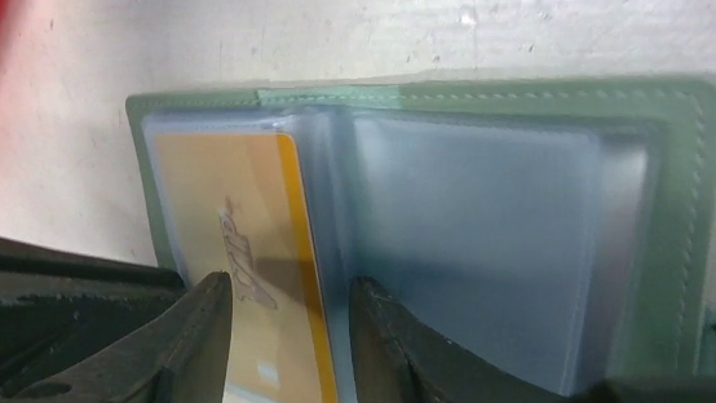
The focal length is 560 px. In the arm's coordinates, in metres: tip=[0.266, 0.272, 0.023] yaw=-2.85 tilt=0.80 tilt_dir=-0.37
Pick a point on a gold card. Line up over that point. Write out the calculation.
Gold card: at (255, 233)
Spot straight below the gripper: (293, 283)
Gap right in the image ≈ -0.013 m
Gap up in the image ≈ 0.011 m
Image right, in the arm's axes = (cos(yaw), sin(yaw)) = (cos(-2.85), sin(-2.85)) = (-0.958, -0.287)
Image up, in the arm's axes = (-sin(yaw), cos(yaw)) = (0.287, -0.958)
Move = gap right * image right + gap up * image up = -0.013 * (-0.958, -0.287) + 0.011 * (0.287, -0.958) = (0.016, -0.007) m
Goal = tip + move = (0.266, 0.272) + (0.016, -0.007) = (0.282, 0.265) m
Distance to move = sqrt(0.016^2 + (-0.007)^2) = 0.017 m
Lined up before the move (within 0.02 m)? 0.017 < 0.02, so yes
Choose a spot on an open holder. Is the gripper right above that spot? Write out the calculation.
Open holder: at (681, 220)
Spot straight below the gripper: (293, 283)
Gap right in the image ≈ 0.080 m
Gap up in the image ≈ 0.037 m
Image right, in the arm's axes = (cos(yaw), sin(yaw)) = (cos(-2.85), sin(-2.85)) = (-0.958, -0.287)
Image up, in the arm's axes = (-sin(yaw), cos(yaw)) = (0.287, -0.958)
Move = gap right * image right + gap up * image up = 0.080 * (-0.958, -0.287) + 0.037 * (0.287, -0.958) = (-0.066, -0.058) m
Goal = tip + move = (0.266, 0.272) + (-0.066, -0.058) = (0.200, 0.214) m
Distance to move = sqrt((-0.066)^2 + (-0.058)^2) = 0.088 m
Lined up (within 0.02 m)? 0.088 >= 0.02, so no
